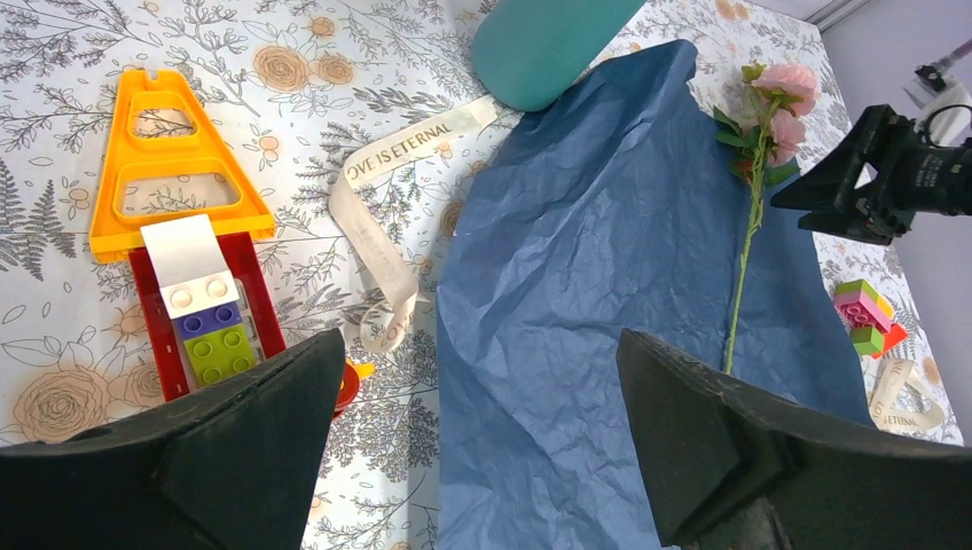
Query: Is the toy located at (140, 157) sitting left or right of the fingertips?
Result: Left
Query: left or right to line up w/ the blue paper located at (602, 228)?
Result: Right
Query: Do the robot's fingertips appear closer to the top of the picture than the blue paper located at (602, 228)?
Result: No
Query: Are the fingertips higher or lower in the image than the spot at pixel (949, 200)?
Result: Lower
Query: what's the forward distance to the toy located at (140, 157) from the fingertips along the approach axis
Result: 16.4cm
